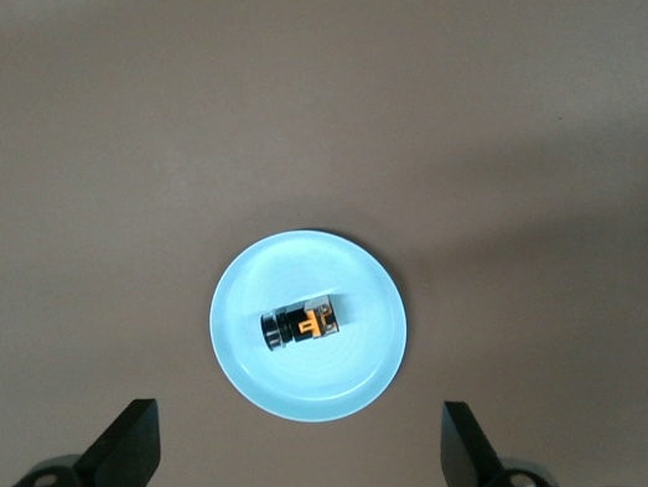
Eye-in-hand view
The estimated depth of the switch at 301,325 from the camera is 42.7 cm.
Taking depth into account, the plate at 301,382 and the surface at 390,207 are 19.1 cm apart.
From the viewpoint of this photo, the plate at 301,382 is 47.0 cm away.
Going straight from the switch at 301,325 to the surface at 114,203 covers 22.1 cm.
